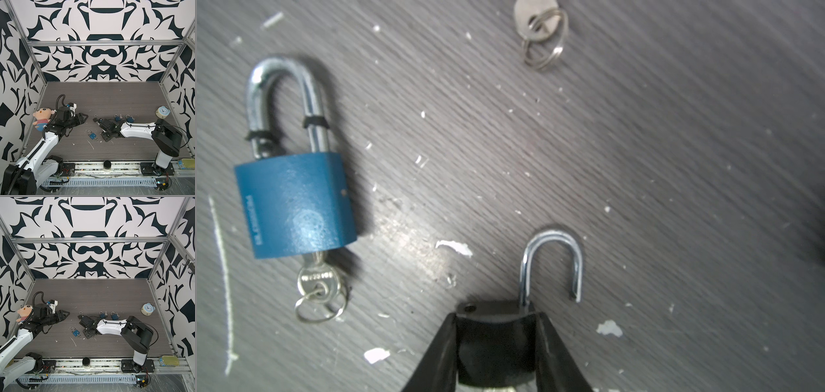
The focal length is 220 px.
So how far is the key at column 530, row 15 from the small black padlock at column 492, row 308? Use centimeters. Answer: around 10.6cm
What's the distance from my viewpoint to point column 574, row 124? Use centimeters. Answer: around 8.8cm
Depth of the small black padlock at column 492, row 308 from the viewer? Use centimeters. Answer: around 9.0cm
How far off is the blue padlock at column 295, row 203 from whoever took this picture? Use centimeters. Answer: around 8.1cm
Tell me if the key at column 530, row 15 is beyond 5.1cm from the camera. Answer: yes
